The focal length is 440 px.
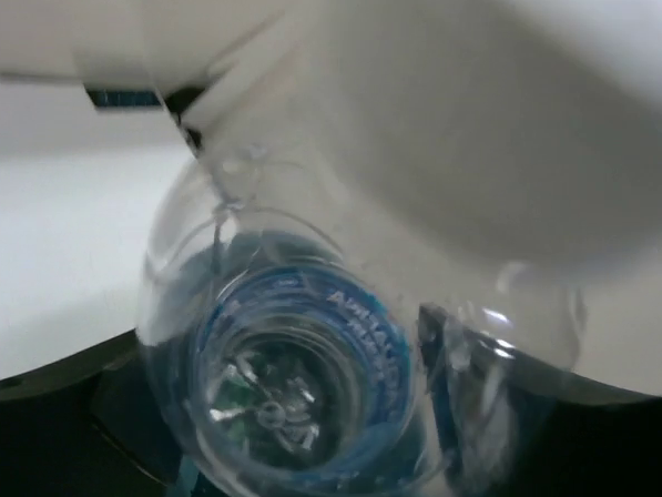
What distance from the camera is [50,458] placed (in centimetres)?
6.5

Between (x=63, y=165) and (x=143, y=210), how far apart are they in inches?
3.69

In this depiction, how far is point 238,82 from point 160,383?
23.85 inches

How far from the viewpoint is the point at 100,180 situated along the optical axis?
1.591 feet

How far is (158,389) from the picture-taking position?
10.5 centimetres

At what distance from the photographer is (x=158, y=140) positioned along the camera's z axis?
1.907ft

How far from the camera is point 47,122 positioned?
462mm

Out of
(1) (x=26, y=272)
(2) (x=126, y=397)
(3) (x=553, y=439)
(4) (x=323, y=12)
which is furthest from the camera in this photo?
(4) (x=323, y=12)

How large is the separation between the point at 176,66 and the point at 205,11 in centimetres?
11.1

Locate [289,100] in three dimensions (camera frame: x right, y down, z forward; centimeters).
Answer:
(-5.9, -21.2, 62.6)

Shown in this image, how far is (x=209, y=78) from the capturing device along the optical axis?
0.63 meters

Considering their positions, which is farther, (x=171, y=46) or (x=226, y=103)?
(x=226, y=103)

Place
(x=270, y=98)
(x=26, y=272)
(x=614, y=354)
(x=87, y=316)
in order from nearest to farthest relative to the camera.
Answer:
(x=26, y=272) < (x=87, y=316) < (x=614, y=354) < (x=270, y=98)

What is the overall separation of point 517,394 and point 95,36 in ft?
1.73

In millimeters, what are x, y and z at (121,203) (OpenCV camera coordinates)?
(-240, -51, 495)

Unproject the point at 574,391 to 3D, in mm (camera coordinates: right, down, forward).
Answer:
(41, 24, 72)

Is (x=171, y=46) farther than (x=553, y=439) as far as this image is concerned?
Yes

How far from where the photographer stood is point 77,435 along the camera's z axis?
72 mm

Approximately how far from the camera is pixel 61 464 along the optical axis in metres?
0.07

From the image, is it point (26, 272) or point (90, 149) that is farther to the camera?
point (90, 149)

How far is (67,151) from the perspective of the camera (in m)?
0.47

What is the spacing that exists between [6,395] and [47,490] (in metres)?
0.02

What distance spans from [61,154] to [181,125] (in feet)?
0.75
